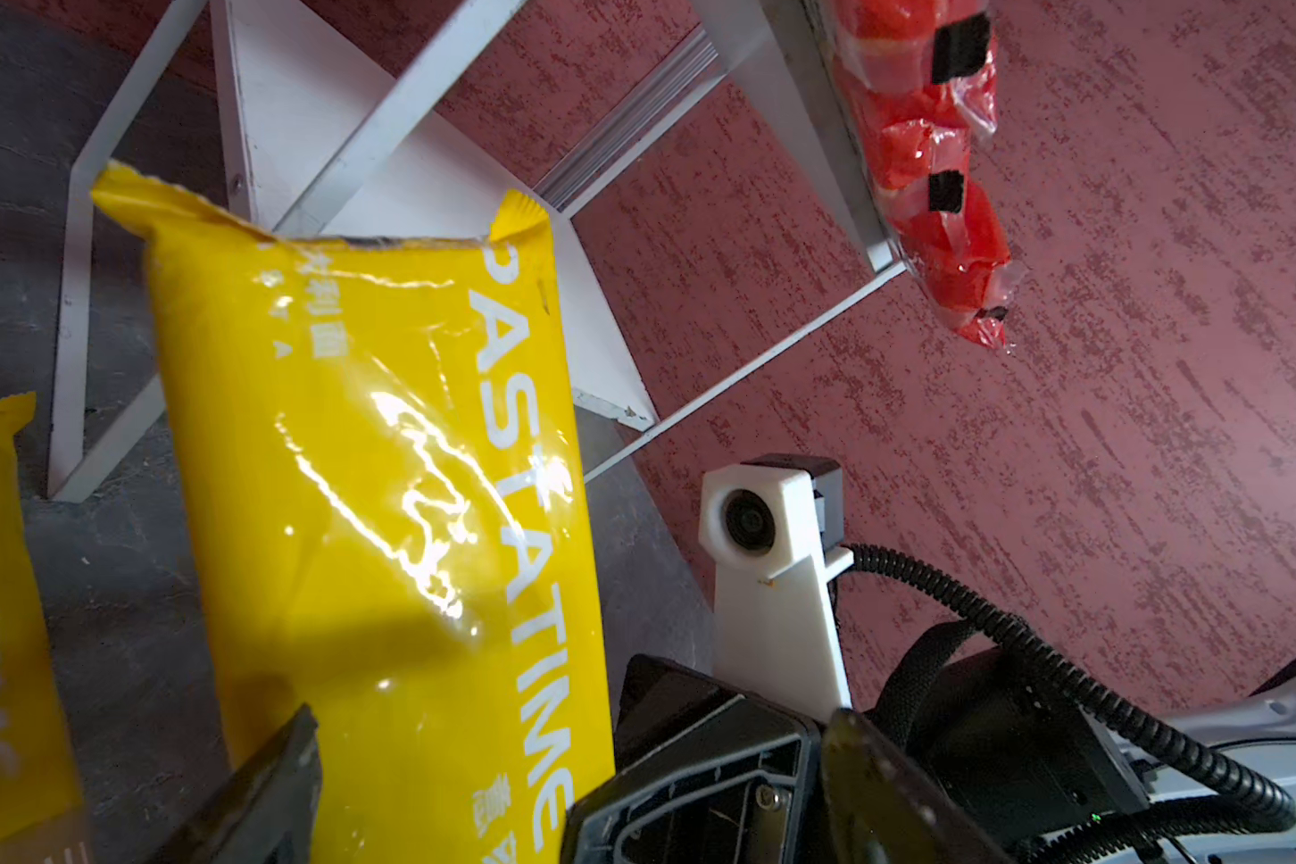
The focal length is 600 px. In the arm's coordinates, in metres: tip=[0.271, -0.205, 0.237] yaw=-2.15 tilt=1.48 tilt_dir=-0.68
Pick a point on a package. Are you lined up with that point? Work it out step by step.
Package: at (361, 367)
Going straight down, the gripper lands at: (428, 815)
Offset right in the picture ≈ -0.056 m
Offset up in the picture ≈ 0.040 m
Picture right, in the arm's axes = (cos(yaw), sin(yaw)) = (cos(-2.15), sin(-2.15)) = (-0.547, -0.837)
Picture up, in the arm's axes = (-sin(yaw), cos(yaw)) = (0.837, -0.547)
Move = offset right * picture right + offset up * picture up = -0.056 * (-0.547, -0.837) + 0.040 * (0.837, -0.547) = (0.064, 0.025) m
Goal = tip + move = (0.271, -0.205) + (0.064, 0.025) = (0.335, -0.180) m
Length of the move = sqrt(0.064^2 + 0.025^2) = 0.069 m
Lined up (within 0.02 m)? 0.069 >= 0.02, so no
